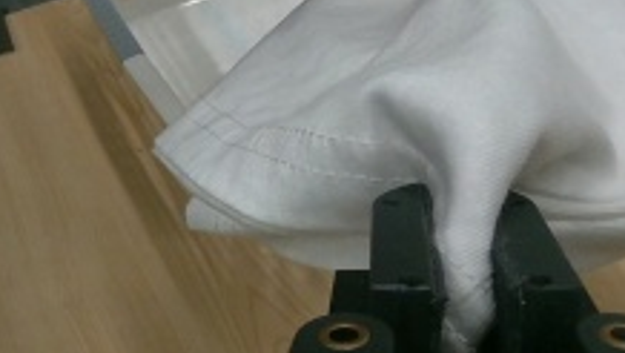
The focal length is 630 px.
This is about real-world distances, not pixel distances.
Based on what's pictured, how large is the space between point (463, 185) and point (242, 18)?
36.5 cm

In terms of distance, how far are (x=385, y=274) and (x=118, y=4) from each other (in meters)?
0.389

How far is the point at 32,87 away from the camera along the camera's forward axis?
0.408 metres

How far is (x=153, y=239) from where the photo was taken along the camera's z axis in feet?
1.083

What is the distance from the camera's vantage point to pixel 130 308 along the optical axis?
1.005 feet

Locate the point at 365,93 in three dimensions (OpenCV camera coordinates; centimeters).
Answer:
(0.9, -1.4, 10.8)

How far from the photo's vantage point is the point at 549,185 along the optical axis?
0.343 feet

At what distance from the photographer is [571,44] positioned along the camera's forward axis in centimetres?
11.4

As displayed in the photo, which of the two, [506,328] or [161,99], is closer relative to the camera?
[506,328]

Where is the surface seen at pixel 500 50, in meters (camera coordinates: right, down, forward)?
(0.031, -0.021, 0.100)

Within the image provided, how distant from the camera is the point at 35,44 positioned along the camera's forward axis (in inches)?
17.08

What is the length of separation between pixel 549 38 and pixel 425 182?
1.43 inches

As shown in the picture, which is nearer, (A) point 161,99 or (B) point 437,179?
(B) point 437,179

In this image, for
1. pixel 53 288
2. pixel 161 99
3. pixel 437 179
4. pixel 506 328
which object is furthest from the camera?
pixel 53 288

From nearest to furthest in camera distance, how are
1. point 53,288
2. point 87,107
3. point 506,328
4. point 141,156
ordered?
point 506,328 → point 53,288 → point 141,156 → point 87,107

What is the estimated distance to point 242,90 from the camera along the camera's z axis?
149 millimetres

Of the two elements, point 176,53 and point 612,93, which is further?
point 176,53

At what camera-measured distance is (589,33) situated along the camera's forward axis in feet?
0.383

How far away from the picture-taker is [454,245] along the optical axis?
8.8cm

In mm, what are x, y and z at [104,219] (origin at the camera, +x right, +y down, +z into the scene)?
(-107, 23, 340)

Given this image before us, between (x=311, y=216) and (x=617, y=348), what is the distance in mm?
70

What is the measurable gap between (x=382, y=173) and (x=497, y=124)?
0.082 feet

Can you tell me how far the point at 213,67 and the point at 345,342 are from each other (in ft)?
1.162
